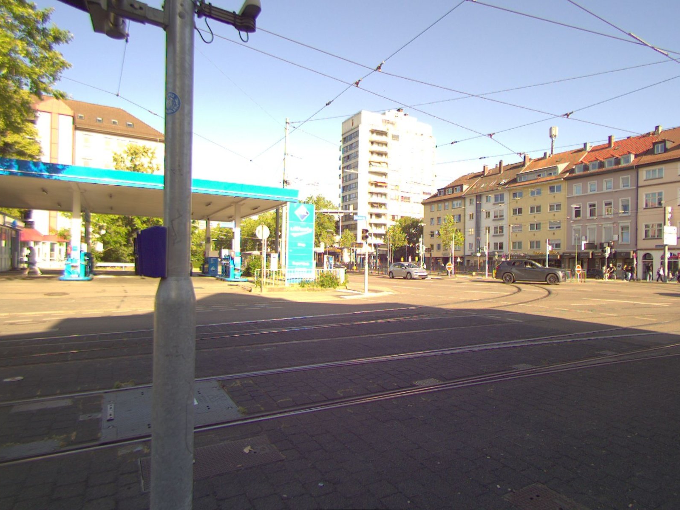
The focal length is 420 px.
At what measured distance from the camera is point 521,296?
51.5 ft

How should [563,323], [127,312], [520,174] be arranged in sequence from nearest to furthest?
[563,323]
[127,312]
[520,174]

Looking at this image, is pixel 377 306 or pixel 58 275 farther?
pixel 58 275

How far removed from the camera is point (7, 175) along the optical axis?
19698 millimetres

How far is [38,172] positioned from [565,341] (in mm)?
21215

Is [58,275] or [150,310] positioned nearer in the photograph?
[150,310]

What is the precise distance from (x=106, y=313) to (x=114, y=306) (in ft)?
7.42

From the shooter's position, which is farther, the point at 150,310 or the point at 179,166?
the point at 150,310

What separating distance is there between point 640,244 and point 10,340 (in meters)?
63.6

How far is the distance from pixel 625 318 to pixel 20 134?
56103 millimetres

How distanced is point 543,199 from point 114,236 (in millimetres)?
59930

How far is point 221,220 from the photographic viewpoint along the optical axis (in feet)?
140

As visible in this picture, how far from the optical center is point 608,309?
472 inches

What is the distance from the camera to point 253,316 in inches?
388

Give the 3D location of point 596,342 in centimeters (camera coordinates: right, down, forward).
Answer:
(439, 144, 695)

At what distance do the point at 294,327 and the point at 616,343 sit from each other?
18.7ft

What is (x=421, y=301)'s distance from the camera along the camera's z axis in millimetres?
13464

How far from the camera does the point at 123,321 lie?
9.03 m

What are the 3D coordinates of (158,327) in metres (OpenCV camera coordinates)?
(-3.47, 1.33, 8.17)

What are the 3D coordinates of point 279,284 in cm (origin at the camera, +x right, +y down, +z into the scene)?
(-261, 126, 1839)

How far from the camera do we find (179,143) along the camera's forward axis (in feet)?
5.40

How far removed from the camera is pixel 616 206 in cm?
5533

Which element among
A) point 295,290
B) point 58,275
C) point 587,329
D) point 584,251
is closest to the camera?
point 587,329
